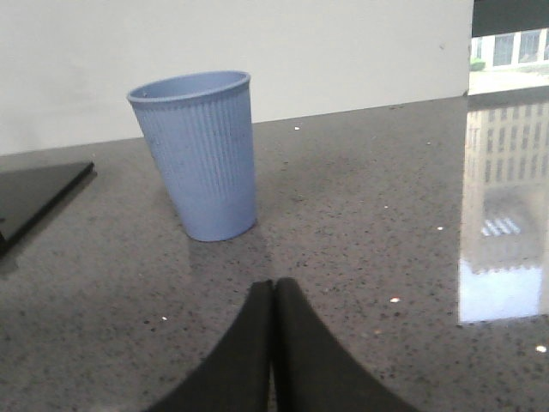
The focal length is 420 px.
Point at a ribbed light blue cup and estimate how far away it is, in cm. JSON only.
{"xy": [193, 116], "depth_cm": 25.2}
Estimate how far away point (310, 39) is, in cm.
52.3
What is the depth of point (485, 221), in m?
0.28
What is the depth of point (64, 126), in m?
0.58
